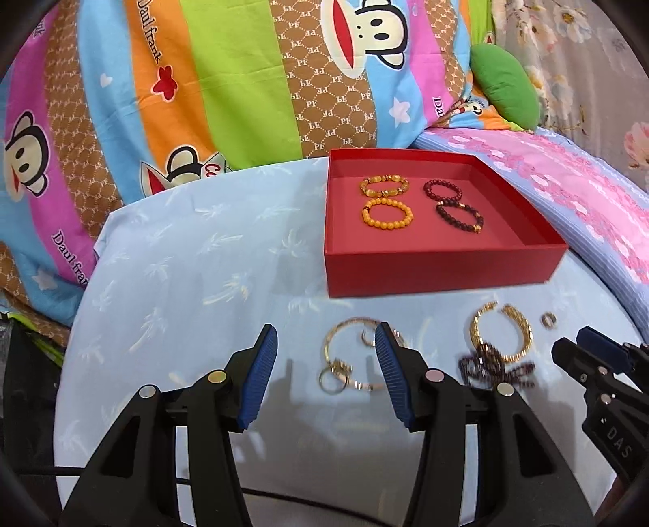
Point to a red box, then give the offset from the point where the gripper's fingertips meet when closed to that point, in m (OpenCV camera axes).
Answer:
[438,270], offset (0.089, -0.029, 0.049)

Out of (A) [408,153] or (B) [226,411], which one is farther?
(A) [408,153]

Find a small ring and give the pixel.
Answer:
(548, 320)

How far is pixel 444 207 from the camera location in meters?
0.299

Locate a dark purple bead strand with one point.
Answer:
[493,366]

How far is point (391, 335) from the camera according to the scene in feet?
0.341

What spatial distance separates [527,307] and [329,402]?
19.4cm

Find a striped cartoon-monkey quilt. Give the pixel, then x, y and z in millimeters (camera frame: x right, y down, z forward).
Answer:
[203, 81], at (-187, -280, 275)

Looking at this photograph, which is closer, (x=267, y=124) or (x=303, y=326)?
(x=303, y=326)

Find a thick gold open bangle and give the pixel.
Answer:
(501,335)

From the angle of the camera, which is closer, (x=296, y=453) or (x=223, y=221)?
(x=296, y=453)

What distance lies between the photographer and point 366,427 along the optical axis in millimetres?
129

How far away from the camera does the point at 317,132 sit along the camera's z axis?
37.9cm

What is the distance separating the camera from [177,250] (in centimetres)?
27.7

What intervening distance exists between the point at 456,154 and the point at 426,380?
377mm

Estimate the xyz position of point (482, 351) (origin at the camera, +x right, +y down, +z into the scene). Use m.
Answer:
(0.115, 0.064, 0.147)

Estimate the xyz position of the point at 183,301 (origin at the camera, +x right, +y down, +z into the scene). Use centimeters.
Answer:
(-13.9, 3.8, 21.6)

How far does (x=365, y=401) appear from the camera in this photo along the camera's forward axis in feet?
0.464

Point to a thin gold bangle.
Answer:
(348, 353)

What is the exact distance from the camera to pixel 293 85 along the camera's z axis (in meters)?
0.328

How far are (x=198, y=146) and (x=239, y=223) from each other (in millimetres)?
186

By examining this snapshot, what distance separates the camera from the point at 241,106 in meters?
0.322

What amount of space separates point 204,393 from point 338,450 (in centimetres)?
10.0
